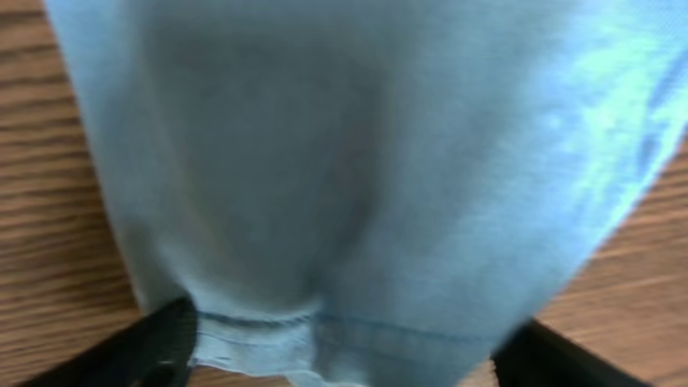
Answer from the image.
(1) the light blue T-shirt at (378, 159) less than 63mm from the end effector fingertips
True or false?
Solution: true
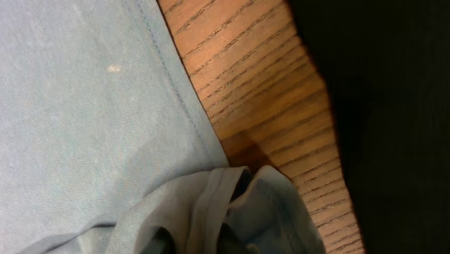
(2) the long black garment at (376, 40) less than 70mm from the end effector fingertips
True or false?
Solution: false
